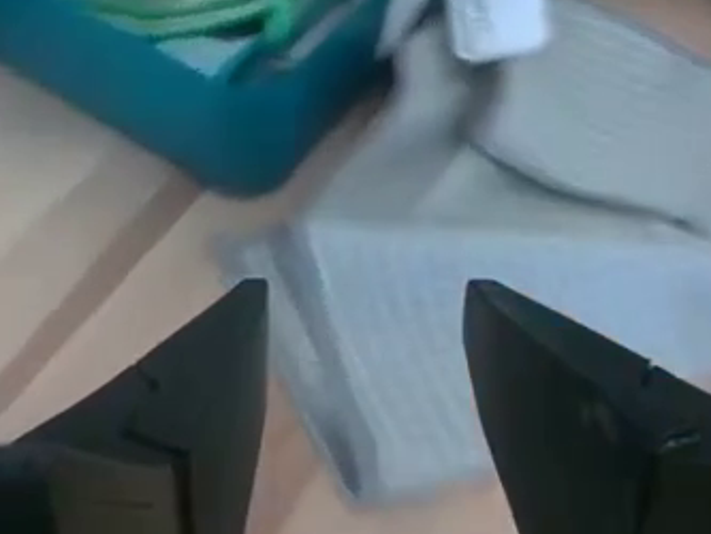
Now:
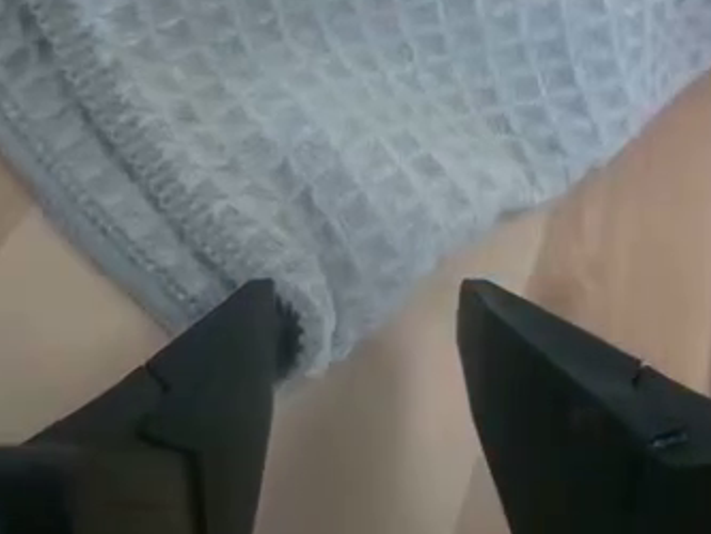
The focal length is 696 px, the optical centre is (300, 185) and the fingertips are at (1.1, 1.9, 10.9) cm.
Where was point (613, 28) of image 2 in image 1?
[670, 319]
